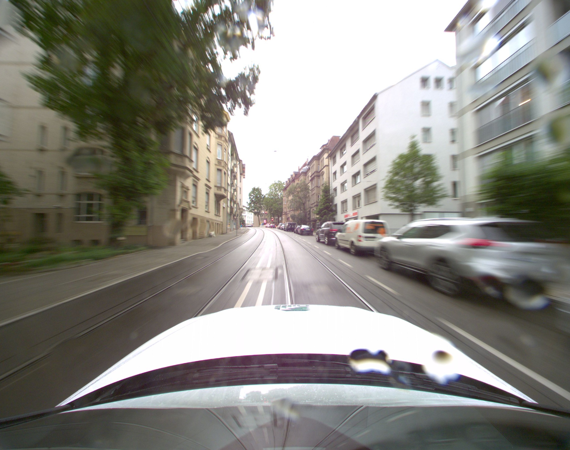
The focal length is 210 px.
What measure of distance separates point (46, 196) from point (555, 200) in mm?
28490

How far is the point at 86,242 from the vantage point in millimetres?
15891

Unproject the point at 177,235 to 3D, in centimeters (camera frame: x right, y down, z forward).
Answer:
(-869, 90, 1665)

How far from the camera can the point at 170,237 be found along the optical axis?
53.6ft

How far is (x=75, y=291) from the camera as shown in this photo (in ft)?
17.3

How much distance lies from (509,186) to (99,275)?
13.7 meters

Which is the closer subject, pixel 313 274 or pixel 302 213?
pixel 313 274

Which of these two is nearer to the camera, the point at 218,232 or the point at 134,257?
the point at 134,257

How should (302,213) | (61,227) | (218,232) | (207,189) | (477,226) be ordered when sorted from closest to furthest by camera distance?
(477,226)
(61,227)
(207,189)
(218,232)
(302,213)

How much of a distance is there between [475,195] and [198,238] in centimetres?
2087

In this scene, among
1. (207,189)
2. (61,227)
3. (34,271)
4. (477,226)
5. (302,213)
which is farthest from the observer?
(302,213)

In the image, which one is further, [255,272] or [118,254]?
[118,254]

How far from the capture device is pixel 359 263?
8399 mm

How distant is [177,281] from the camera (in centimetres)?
630

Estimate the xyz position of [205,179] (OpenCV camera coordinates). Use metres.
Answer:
(-9.22, -4.82, 23.55)

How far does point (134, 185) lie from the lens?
11349mm

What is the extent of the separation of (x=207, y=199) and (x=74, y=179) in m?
11.0

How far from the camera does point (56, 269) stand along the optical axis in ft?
25.5

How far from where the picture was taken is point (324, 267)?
779 cm

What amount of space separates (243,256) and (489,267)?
369 inches

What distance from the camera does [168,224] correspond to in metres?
16.5

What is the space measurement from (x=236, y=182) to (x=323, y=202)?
72.0 ft

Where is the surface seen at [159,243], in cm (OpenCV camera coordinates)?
(-989, 147, 1625)
